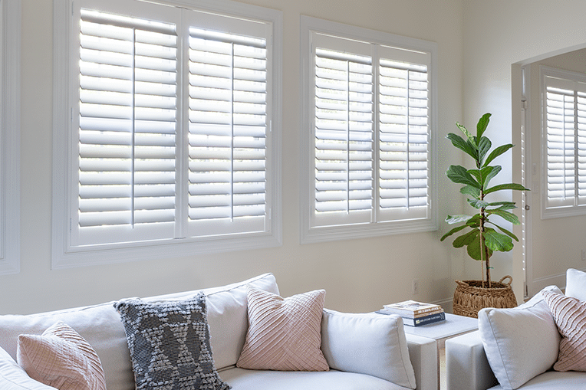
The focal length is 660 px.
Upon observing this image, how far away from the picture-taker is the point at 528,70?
6.65m

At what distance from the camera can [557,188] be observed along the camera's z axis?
23.4 feet

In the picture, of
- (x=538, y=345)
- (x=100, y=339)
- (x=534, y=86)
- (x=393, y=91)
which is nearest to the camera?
(x=100, y=339)

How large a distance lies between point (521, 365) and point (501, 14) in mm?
3675

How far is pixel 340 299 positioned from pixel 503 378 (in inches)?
81.3

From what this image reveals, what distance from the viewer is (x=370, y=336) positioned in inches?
117

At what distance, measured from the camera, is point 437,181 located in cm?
579

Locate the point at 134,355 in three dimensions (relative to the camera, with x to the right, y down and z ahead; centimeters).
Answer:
(-62, 63, 256)

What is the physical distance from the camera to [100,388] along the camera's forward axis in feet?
7.67

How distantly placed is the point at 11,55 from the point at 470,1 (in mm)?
4238

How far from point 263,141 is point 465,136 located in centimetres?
221

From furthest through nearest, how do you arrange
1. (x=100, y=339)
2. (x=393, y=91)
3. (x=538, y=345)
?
(x=393, y=91) → (x=538, y=345) → (x=100, y=339)

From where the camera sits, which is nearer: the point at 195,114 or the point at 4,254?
the point at 4,254

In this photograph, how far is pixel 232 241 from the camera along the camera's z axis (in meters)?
4.14

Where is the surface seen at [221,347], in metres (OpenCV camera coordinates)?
(-0.33, 0.67, 2.95)

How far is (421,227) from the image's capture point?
5.68 metres

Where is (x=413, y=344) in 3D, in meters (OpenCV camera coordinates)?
(0.50, 0.64, 3.04)

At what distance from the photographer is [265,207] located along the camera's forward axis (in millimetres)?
4342

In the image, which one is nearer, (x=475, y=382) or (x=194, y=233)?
(x=475, y=382)

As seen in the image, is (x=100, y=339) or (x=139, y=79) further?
(x=139, y=79)

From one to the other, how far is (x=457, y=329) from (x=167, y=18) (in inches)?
91.9

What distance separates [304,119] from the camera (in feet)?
15.0

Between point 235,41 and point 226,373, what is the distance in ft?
6.95
